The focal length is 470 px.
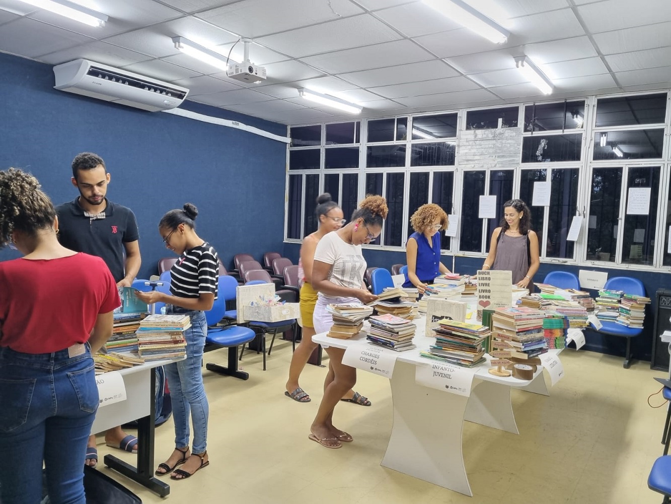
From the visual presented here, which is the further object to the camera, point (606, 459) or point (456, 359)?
point (606, 459)

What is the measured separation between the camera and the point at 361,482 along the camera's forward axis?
108 inches

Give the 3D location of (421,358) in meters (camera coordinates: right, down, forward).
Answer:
(0.44, 0.55, 2.43)

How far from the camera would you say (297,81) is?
5.71m

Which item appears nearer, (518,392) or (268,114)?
(518,392)

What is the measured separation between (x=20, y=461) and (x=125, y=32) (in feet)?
13.1

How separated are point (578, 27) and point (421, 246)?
2196 mm

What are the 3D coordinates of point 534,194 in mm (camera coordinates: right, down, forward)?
(2659, -771, 6309)

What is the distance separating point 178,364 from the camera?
263 cm

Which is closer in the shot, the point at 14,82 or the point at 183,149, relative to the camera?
the point at 14,82

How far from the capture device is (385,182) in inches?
299

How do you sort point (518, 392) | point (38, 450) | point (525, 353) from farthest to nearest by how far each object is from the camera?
1. point (518, 392)
2. point (525, 353)
3. point (38, 450)

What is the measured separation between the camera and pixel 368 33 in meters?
4.13

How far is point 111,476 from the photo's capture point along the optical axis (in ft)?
8.91

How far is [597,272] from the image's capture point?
5934 mm

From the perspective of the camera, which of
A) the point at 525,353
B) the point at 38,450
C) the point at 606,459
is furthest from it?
the point at 606,459

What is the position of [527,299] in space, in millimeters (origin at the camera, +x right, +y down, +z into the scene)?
(1251, 307, 3078)

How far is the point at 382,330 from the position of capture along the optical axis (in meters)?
2.61

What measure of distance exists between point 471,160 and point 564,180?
49.6 inches

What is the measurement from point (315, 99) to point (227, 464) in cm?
482

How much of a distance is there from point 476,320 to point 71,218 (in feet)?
8.26

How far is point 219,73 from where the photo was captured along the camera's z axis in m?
5.45

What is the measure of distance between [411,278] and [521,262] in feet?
4.03
